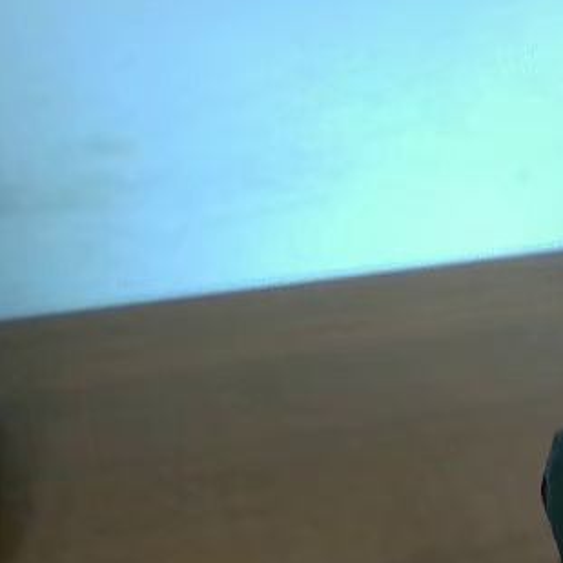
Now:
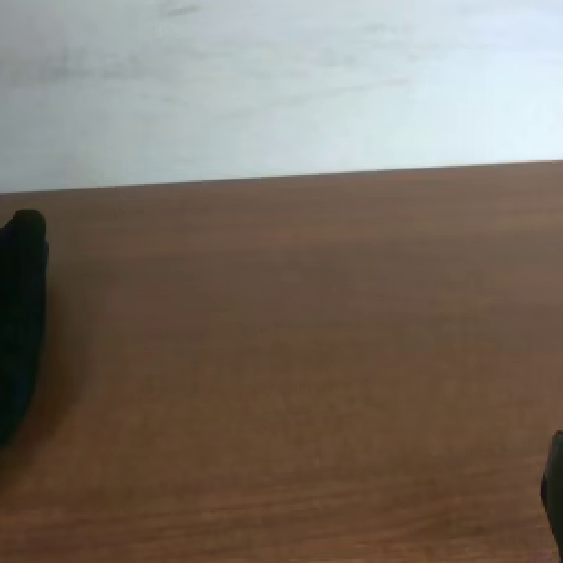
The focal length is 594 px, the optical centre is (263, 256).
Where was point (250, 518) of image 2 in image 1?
out of view
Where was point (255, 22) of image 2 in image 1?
[181, 155]
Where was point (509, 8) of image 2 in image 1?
[406, 132]
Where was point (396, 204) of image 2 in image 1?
[323, 314]
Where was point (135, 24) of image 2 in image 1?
[69, 162]
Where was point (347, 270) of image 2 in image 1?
[279, 384]
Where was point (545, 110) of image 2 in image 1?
[450, 216]
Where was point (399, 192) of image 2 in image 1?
[326, 300]
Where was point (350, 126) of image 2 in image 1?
[276, 242]
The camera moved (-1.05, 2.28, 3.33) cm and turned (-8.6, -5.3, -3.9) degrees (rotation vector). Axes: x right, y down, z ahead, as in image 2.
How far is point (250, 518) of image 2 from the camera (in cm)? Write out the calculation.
Same point in image 1: out of view, so can't triangulate
Depth by eye ≈ 27.8 cm
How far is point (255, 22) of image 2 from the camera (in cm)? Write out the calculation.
Same point in image 1: (181, 155)
Lens distortion: small
With the camera's turn undone = (181, 155) rotated by (8.6, 5.3, 3.9) degrees = (245, 58)
Disparity in y = 58 - 22 = 36 px
Pixels from centre = 58 - 256 = -198 px
Depth = (focal length * move down - pixels from centre * move ahead) / disparity = (594 * 2.28 - (-198) * 3.33) / 36 = (1354.32 - (-659.34)) / 36 = 2013.66 / 36 = 55.9 cm
